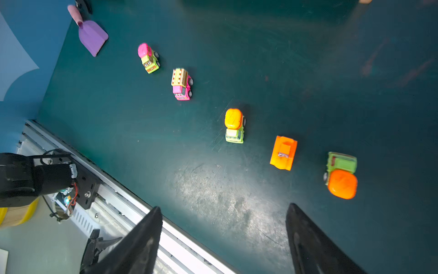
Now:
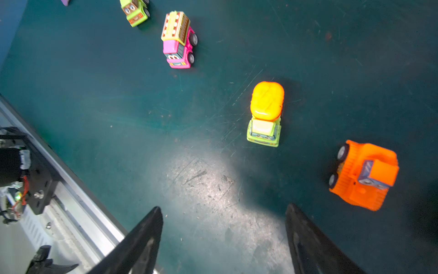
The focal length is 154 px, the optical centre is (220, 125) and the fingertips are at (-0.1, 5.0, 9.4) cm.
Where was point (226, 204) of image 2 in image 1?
[217, 181]
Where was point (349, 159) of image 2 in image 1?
[275, 145]
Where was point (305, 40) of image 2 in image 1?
[255, 81]
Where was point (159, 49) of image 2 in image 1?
[169, 89]
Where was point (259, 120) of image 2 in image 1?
[229, 129]
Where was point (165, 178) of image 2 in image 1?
[179, 171]
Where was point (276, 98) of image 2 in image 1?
[237, 117]
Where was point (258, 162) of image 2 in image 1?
[234, 153]
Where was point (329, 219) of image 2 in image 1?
[272, 179]
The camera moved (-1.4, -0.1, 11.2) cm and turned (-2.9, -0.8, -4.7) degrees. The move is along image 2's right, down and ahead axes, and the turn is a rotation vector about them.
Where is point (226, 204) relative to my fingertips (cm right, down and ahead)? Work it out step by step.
Match in image 1: (217, 181)
Lens distortion: small
Corrected for the turn = (217, 181) rotated by (2.9, 0.8, 4.7) degrees = (215, 172)
Disparity in y = 172 - 204 = -32 px
Pixels from centre = 172 - 125 = 47 px
Depth = (focal length * move down - pixels from centre * move ahead) / disparity = (154 * (-0.1) - 47 * 11.2) / (-32) = (-15.4 - 526.4) / (-32) = -541.8 / (-32) = 16.9 cm
Right of the camera ~ 0.7 cm
Down from the camera ~ 8.1 cm
From the fingertips = (right, down, depth) - fingertips = (0.7, 8.1, 16.9) - (-0.1, 5.0, 9.4) = (0.8, 3.1, 7.5) cm
If I closed now, would that point be between the fingertips? no
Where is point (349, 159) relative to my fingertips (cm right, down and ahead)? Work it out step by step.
Match in image 1: (275, 145)
Lens distortion: small
Corrected for the turn = (275, 145) rotated by (2.9, 0.8, 4.7) degrees = (276, 142)
Disparity in x = 276 - 349 = -73 px
Pixels from centre = 276 - 220 = 56 px
Depth = (focal length * move right - pixels from centre * move ahead) / disparity = (154 * (-1.4) - 56 * 11.2) / (-73) = (-215.6 - 627.2) / (-73) = -842.8 / (-73) = 11.5 cm
Right of the camera = (x - centre x) * depth / focal length = (349 - 220) * 11.5 / 154 = 9.6 cm
Down from the camera = (y - centre y) * depth / focal length = (159 - 125) * 11.5 / 154 = 2.5 cm
From the fingertips = (right, down, depth) - fingertips = (9.6, 2.5, 11.5) - (-0.1, 5.0, 9.4) = (9.7, -2.5, 2.1) cm
If I closed now, would that point be between the fingertips? no
